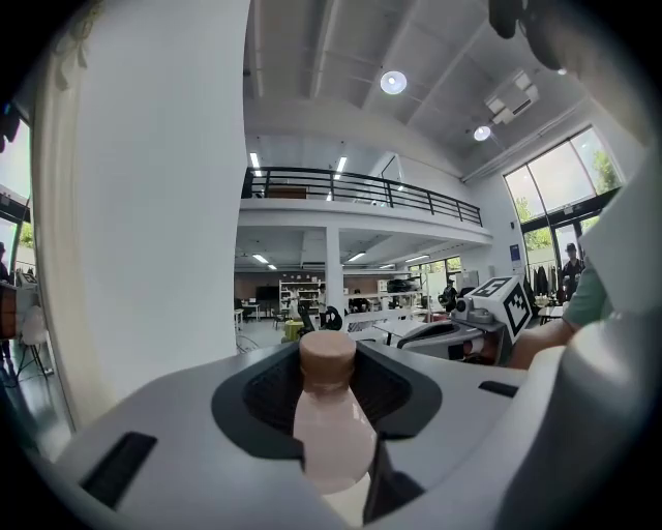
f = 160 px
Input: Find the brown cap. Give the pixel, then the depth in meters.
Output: <327, 354>, 0.09 m
